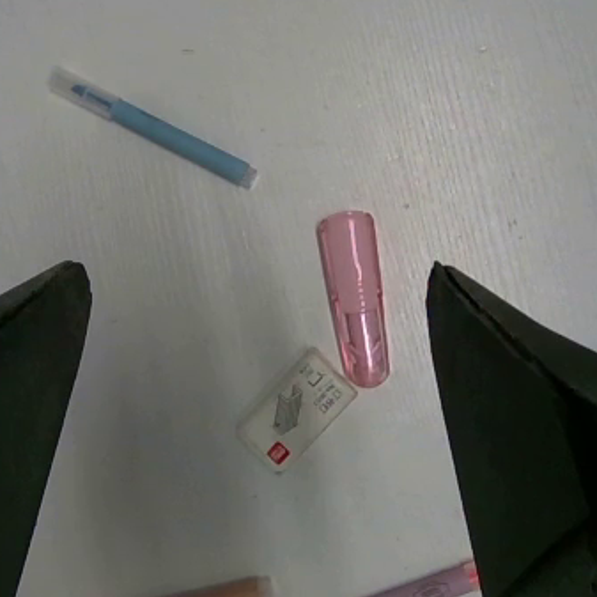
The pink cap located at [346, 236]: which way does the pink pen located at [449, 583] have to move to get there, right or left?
Left
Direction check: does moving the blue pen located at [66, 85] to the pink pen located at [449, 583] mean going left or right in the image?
Right
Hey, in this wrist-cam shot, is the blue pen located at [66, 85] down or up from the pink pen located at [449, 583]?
Up
